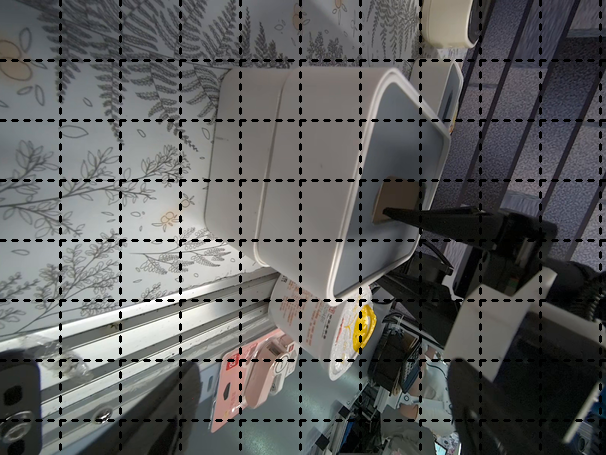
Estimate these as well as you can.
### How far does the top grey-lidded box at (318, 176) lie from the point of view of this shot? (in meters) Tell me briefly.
Somewhere near 0.131 meters.

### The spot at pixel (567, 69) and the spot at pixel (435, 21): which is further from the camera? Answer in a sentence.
That's the spot at pixel (567, 69).

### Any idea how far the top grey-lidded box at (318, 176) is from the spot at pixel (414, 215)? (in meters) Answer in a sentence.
That's roughly 0.087 meters.

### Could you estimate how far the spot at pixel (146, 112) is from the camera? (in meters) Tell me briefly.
Estimated at 0.152 meters.

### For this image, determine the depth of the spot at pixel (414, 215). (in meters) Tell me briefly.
0.178 meters from the camera.

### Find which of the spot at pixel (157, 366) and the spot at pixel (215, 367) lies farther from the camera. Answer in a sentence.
The spot at pixel (215, 367) is the more distant one.

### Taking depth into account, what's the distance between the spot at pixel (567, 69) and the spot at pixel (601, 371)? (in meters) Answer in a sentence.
It comes to 0.819 meters.

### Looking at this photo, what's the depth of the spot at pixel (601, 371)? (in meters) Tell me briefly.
0.075 meters, roughly.

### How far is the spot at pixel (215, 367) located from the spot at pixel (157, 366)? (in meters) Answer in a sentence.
My estimate is 0.064 meters.

